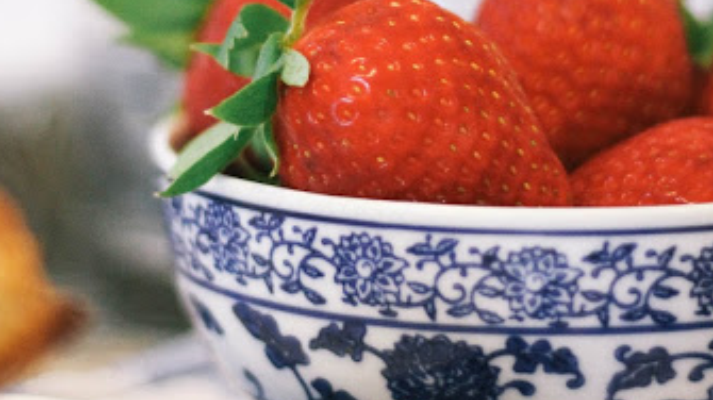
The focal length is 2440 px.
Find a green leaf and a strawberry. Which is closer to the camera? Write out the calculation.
Green leaf: at (152, 3), depth: about 37.8 cm
Strawberry: at (375, 105), depth: about 31.6 cm
Comparison: 31.6 < 37.8
Closer to the camera: strawberry
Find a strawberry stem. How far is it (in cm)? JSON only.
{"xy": [256, 64], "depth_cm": 32.6}
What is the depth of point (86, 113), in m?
0.423
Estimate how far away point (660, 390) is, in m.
0.313
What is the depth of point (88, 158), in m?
0.425
